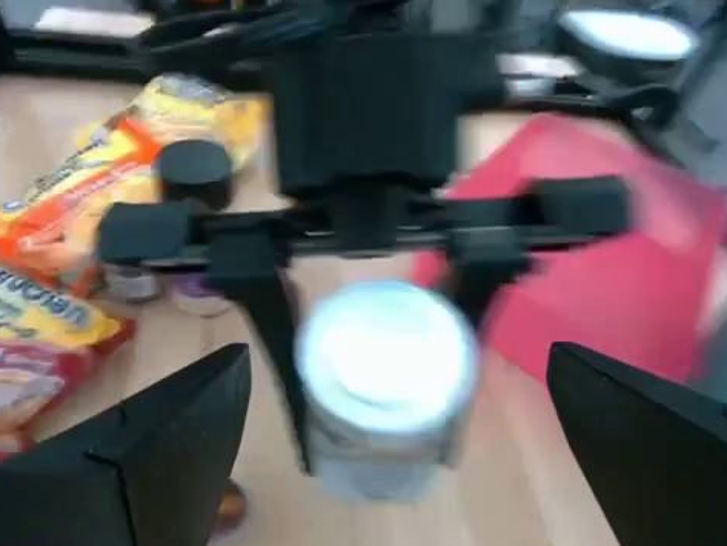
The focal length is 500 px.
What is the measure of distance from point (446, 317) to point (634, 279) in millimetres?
368

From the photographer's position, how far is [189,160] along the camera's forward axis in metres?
0.275

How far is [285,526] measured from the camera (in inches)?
10.08

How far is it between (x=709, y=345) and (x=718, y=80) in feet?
12.255

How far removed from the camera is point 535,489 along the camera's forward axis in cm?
29.4

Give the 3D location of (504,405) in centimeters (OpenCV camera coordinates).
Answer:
(9.4, 8.8, 33.2)

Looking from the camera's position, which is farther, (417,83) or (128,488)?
(417,83)

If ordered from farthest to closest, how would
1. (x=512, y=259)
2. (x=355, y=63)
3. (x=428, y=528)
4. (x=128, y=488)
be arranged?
1. (x=428, y=528)
2. (x=512, y=259)
3. (x=355, y=63)
4. (x=128, y=488)

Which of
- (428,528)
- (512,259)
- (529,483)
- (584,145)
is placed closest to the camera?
(512,259)

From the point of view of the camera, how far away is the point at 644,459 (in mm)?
78

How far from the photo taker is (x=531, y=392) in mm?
341

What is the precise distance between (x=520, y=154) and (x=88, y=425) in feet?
1.628

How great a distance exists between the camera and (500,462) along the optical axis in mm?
302

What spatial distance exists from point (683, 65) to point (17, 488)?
2.114 m

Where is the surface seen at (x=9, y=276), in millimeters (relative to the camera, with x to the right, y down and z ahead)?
(-206, 2, 281)

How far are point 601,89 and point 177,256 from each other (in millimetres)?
684

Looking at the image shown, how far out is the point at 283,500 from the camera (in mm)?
265

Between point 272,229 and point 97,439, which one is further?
point 272,229

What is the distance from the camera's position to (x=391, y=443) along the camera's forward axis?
133mm

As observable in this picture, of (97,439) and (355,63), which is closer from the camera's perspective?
(97,439)

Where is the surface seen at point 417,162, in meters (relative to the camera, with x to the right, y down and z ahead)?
(0.013, -0.027, 0.123)

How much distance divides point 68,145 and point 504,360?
417mm

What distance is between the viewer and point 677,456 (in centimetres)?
7.1
